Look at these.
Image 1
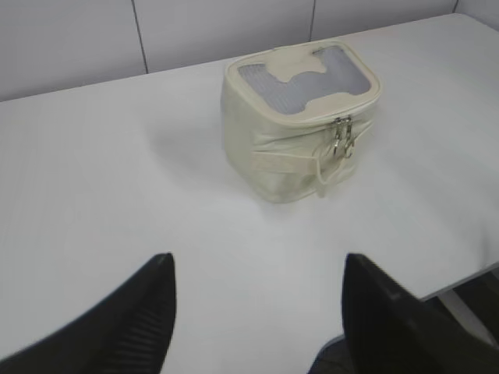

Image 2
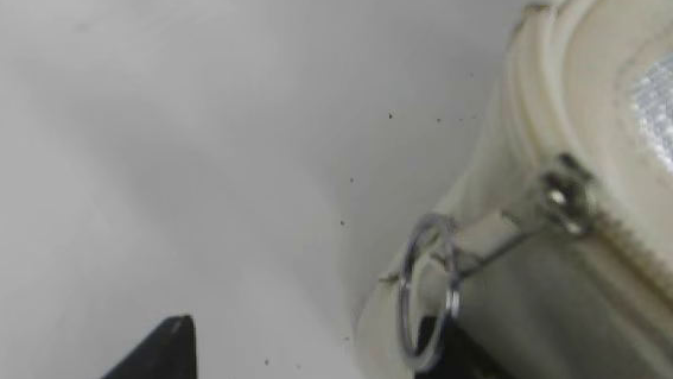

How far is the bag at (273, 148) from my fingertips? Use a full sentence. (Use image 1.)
The Euclidean distance from the gripper fingertips to the bag at (273, 148) is 32cm.
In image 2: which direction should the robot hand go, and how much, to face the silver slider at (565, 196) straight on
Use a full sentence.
The sideways and vertical offset from the gripper's axis to the silver slider at (565, 196) is 4cm to the right and 4cm up.
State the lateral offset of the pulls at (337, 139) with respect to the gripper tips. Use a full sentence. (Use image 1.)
Measured left/right from the fingertips, the pulls at (337, 139) sits 10cm to the right.
